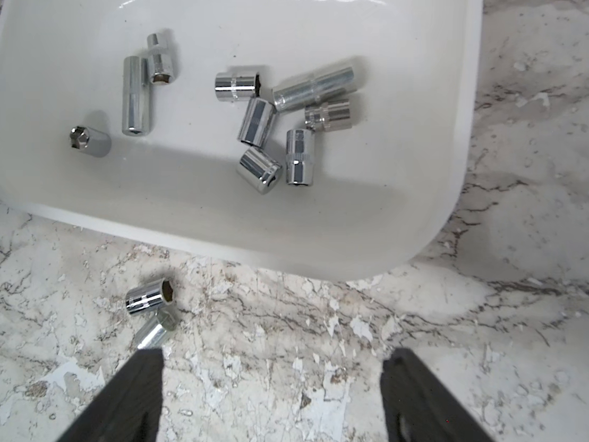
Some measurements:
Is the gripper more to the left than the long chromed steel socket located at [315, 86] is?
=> Yes
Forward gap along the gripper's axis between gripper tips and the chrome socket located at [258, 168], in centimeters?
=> 12.0 centimeters
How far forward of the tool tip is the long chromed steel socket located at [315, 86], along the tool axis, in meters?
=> 0.139 meters
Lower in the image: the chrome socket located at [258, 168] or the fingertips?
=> The fingertips
